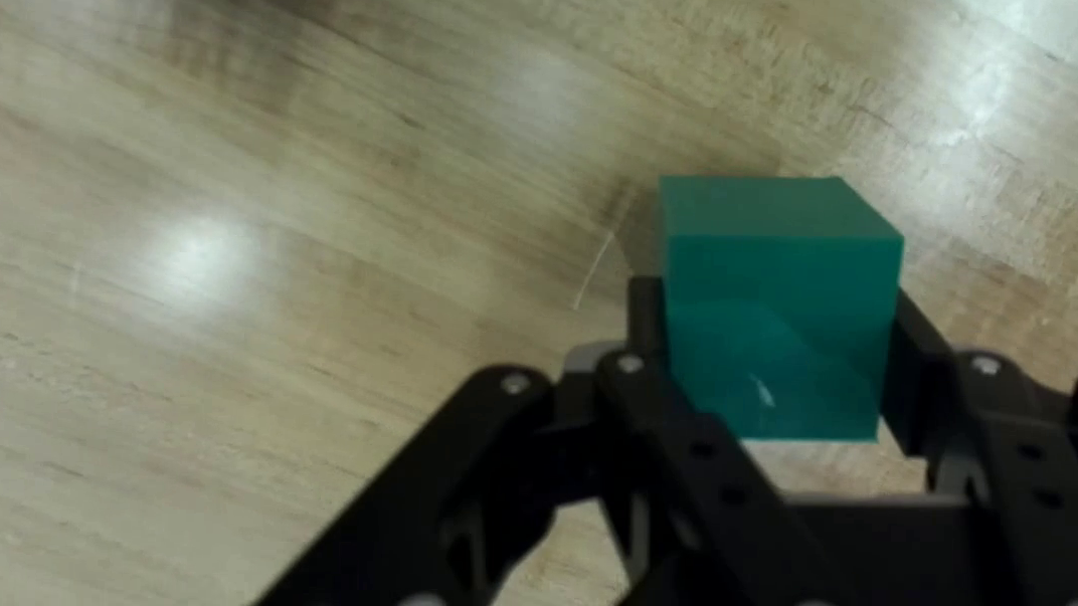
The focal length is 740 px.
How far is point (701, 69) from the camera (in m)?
0.188
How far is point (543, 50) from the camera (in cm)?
18.4
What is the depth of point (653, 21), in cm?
18.4
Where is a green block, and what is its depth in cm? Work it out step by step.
Pixel: (781, 214)
Endpoints: (666, 308), (894, 309)
Apparent size = sqrt((894 - 666)**2 + (309 - 308)**2) = 228 px
True size ~ 4.5 cm
Distance from the camera = focal length * true size / apparent size = 740 * 4.5 / 228 = 14.6 cm
